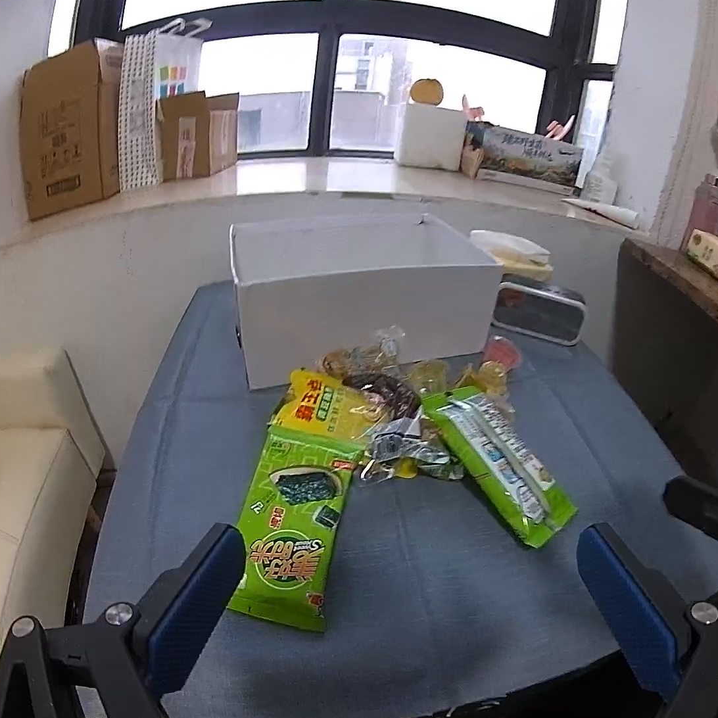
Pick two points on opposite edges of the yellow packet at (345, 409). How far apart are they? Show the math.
Physical size: about 8.6 cm
Edges: (287, 398), (381, 417)
Apparent size = sqrt((381 - 287)^2 + (417 - 398)^2) = 96 px
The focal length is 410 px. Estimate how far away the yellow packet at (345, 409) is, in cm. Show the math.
Distance = focal length * physical size / apparent size = 410 * 8.6 / 96 = 36.7 cm
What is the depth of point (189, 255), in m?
0.597
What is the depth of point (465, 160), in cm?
89.3
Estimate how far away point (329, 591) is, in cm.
25.3
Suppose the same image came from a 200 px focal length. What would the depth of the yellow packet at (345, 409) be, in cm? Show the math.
Distance = focal length * physical size / apparent size = 200 * 8.6 / 96 = 17.9 cm
